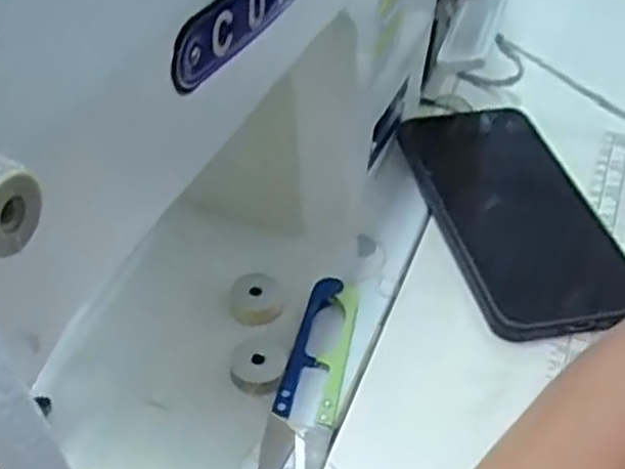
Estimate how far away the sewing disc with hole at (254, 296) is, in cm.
37.3
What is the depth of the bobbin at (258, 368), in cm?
34.6
